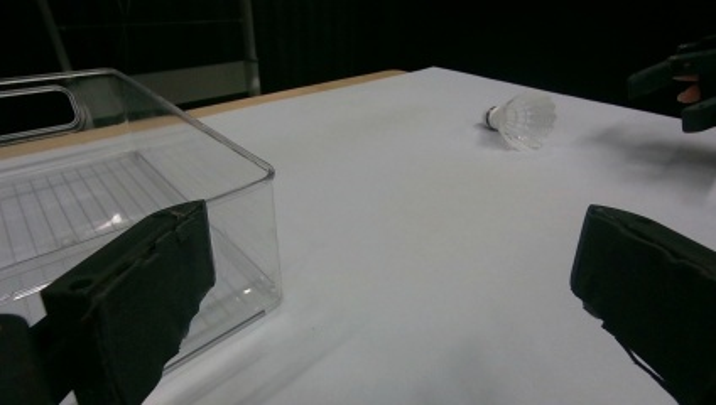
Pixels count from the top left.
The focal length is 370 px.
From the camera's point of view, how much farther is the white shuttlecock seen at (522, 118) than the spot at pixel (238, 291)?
Depth difference is 227 mm.
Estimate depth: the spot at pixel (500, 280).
Somewhere near 219 mm.
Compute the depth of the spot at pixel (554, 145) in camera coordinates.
Approximately 406 mm.
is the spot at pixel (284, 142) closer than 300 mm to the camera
no
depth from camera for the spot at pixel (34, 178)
291 mm.
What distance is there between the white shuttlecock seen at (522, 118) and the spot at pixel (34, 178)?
That's roughly 458 mm.
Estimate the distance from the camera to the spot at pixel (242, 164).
The camera is 173 mm from the spot at pixel (242, 164).
